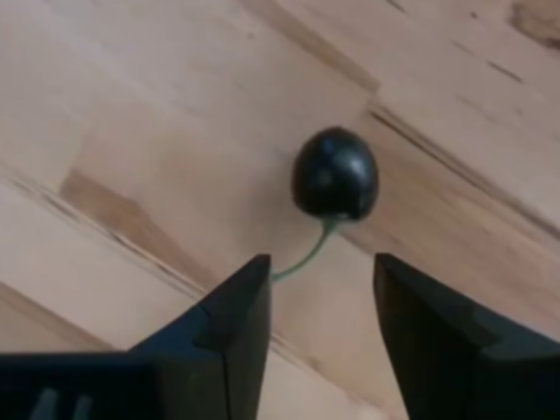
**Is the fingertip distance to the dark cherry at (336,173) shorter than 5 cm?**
Yep

